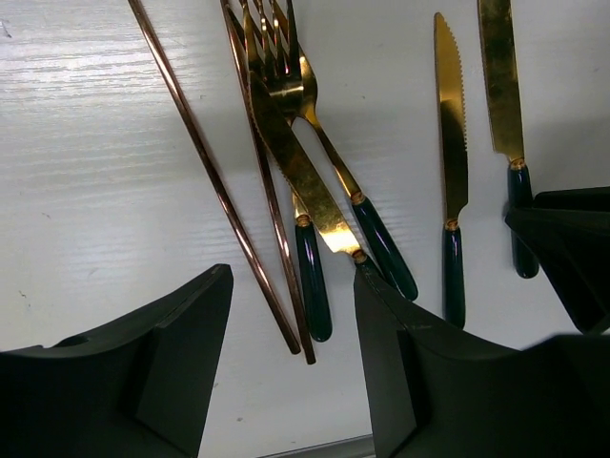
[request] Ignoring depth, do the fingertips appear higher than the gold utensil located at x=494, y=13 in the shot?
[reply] No.
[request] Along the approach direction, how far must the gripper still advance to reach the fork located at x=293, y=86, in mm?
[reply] 82 millimeters ahead.
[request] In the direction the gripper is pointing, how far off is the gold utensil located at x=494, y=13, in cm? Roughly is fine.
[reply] Approx. 12 centimeters.
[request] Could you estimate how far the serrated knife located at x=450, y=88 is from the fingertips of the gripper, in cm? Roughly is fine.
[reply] approx 13 centimeters
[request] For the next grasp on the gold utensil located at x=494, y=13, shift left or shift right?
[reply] I'm going with right.
